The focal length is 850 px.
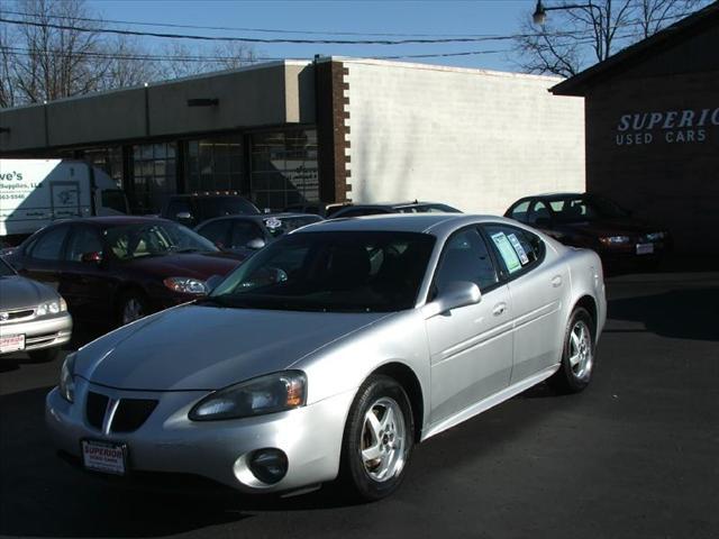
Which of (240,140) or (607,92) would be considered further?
(240,140)

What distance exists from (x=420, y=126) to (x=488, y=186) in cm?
371

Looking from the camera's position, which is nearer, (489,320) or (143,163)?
(489,320)

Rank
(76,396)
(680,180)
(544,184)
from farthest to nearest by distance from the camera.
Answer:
(544,184), (680,180), (76,396)

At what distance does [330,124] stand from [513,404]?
62.4 ft

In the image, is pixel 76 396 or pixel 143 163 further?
pixel 143 163

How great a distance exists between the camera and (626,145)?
61.0 ft

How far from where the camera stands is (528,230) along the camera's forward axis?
6.50 m

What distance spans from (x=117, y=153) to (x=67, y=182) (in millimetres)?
8406

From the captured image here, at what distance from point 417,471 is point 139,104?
2705 cm

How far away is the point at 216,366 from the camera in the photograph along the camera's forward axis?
420cm

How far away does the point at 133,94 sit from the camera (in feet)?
98.4

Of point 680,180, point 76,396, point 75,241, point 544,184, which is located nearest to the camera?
point 76,396

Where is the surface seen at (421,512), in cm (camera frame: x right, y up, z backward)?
(32, -124, -434)

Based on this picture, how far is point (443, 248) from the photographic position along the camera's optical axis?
17.5 feet

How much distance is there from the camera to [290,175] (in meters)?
26.9

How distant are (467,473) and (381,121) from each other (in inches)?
844

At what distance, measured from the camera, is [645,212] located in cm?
1848

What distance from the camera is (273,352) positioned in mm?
4262

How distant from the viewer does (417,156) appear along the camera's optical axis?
2683 cm

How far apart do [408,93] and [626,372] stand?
64.8 feet

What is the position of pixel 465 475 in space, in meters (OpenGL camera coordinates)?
(0.61, -1.18, -4.88)

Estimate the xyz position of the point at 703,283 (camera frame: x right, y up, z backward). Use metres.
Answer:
(5.37, -0.22, -13.27)
